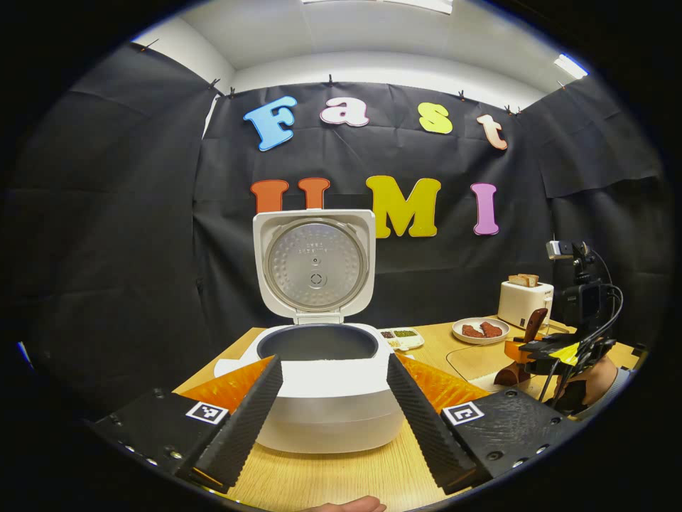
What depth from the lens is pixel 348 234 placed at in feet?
1.30

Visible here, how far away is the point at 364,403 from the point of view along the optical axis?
0.536ft

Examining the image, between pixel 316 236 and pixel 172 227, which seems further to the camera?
pixel 172 227

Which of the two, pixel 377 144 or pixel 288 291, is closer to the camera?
pixel 288 291

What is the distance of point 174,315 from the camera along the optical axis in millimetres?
639

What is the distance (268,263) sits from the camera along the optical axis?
39.8 cm

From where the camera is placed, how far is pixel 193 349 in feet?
2.27

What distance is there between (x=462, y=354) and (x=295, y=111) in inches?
46.43

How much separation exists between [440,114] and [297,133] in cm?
69.1

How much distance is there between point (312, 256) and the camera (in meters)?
0.41

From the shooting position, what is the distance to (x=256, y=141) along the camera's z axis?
0.80 m

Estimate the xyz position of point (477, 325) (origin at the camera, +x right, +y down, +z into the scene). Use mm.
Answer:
(445, 254, 613)

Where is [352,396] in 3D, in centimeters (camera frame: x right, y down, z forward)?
(1.0, 13.8, 16.1)

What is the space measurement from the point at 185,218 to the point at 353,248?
0.72m

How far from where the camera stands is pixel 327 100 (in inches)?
31.73

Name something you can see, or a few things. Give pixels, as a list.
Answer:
- spoon (536,323)
- rice cooker (324,384)

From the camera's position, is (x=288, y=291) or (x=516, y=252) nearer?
(x=288, y=291)

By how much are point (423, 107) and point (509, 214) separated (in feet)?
2.34
